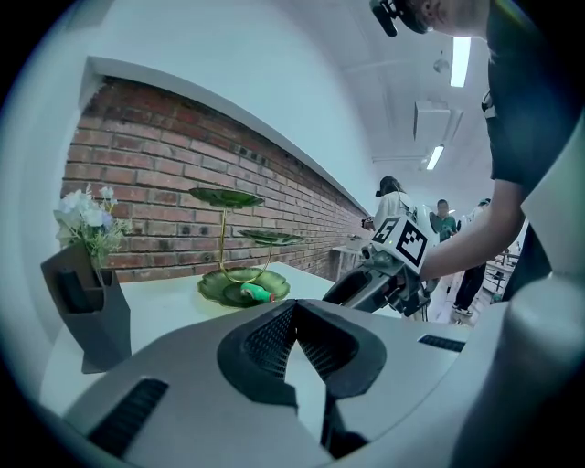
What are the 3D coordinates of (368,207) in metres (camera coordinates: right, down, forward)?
(1.622, -0.575, 2.728)

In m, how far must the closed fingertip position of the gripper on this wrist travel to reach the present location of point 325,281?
0.486

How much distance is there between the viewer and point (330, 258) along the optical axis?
1.682m

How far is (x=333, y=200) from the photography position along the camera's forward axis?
1553 mm

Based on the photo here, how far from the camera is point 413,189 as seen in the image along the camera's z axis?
9.940 ft

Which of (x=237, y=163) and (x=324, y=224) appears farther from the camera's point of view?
(x=324, y=224)

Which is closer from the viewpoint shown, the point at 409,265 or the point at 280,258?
the point at 409,265

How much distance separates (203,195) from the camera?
23.1 cm

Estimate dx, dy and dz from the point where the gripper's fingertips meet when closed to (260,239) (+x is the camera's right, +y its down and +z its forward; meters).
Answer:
(-0.092, -0.037, 0.233)

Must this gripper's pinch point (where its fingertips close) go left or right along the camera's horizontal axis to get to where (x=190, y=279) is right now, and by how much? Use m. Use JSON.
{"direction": "left", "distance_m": 0.354}

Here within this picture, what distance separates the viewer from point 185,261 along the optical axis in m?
0.476

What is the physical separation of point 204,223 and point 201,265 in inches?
7.31

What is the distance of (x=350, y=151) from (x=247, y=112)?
1499 millimetres

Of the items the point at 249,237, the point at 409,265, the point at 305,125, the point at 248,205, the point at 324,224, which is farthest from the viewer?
the point at 324,224

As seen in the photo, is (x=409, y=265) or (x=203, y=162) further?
(x=203, y=162)

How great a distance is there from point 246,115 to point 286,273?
71.9 centimetres

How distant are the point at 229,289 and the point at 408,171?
177.66 inches

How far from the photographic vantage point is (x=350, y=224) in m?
2.252

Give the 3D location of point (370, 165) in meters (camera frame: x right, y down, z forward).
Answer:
(1.750, -1.540, 2.707)

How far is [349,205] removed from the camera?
6.793 ft

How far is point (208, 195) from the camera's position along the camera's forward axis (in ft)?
0.756

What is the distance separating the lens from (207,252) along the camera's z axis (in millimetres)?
550

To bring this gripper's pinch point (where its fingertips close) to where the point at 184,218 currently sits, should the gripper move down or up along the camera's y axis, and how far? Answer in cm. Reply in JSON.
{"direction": "up", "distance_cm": 11.5}

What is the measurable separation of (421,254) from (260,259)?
0.762 m

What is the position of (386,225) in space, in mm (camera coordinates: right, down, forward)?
(159, -14, 210)

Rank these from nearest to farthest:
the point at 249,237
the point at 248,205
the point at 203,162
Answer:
the point at 248,205 → the point at 249,237 → the point at 203,162

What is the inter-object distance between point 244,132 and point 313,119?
1.848 feet
